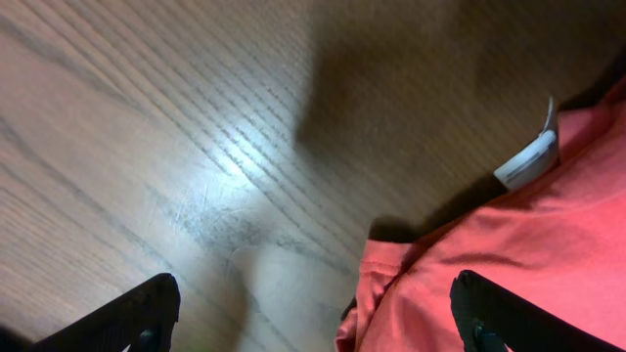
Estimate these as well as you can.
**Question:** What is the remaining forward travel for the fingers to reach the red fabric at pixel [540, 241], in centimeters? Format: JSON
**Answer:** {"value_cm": 5.4}

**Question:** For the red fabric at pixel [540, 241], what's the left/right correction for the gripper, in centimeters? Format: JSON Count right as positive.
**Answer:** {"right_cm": 11.1}

